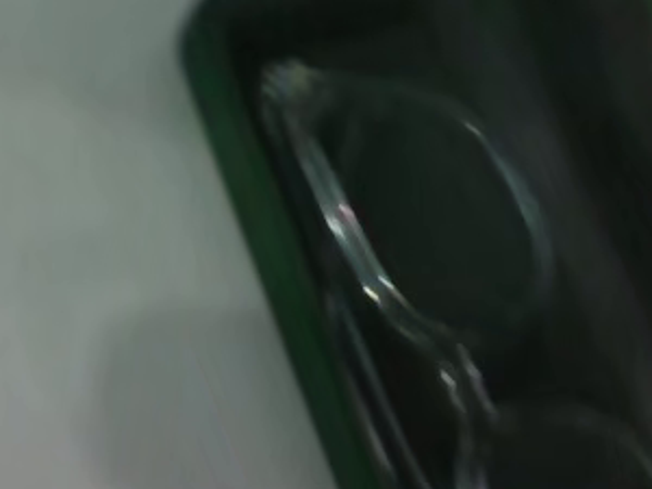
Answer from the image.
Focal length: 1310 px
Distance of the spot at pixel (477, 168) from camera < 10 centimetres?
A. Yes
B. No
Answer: B
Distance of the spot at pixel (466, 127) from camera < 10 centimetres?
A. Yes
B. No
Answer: B
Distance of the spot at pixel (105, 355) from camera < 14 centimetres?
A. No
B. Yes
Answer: A
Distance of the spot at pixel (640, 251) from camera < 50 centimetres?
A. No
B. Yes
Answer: B
